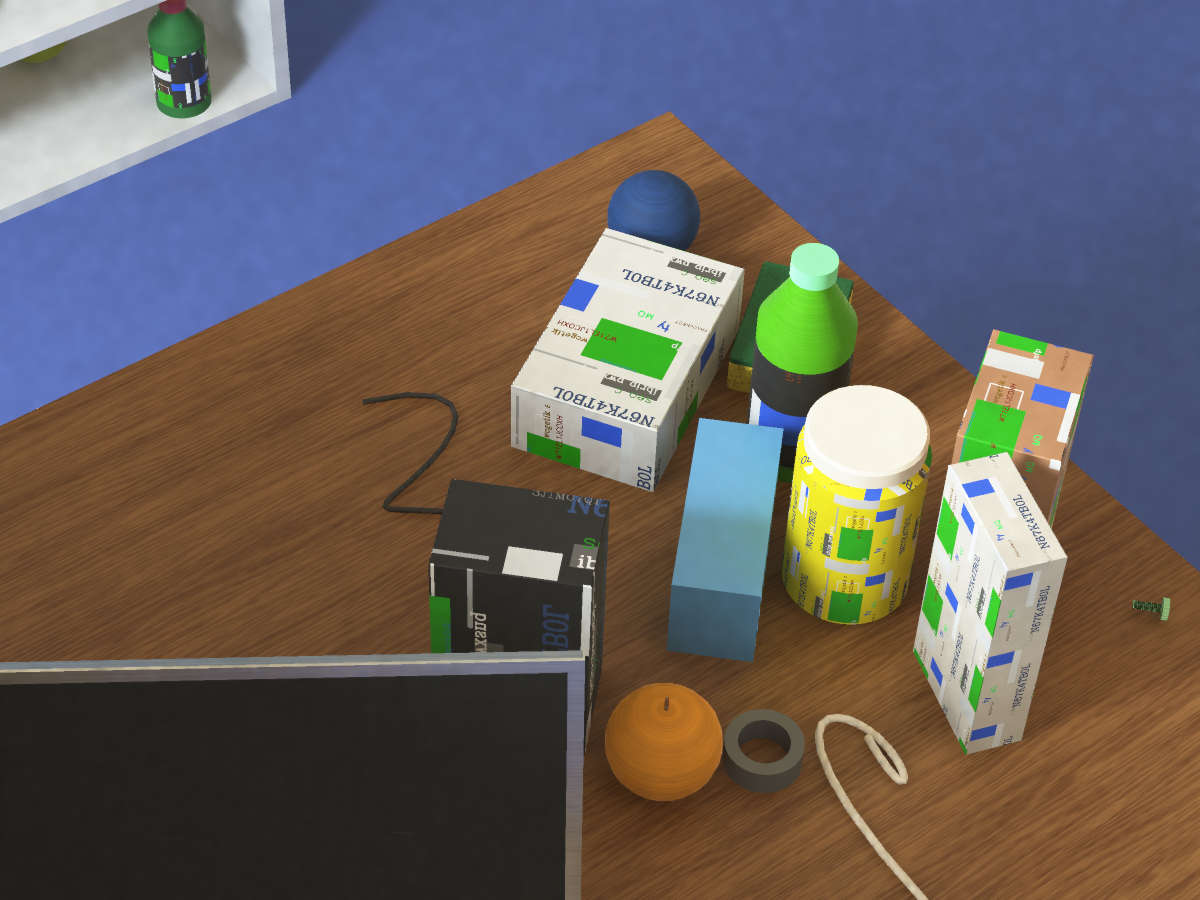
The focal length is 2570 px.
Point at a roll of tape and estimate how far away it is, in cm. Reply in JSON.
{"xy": [757, 771], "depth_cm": 153.5}
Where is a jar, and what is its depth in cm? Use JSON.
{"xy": [856, 504], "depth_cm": 154.5}
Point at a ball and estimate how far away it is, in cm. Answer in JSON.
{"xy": [655, 209], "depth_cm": 180.8}
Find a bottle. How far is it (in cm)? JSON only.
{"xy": [801, 347], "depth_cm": 162.6}
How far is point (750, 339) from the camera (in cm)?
176.2
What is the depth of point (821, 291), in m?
1.614
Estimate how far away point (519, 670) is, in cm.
133.9
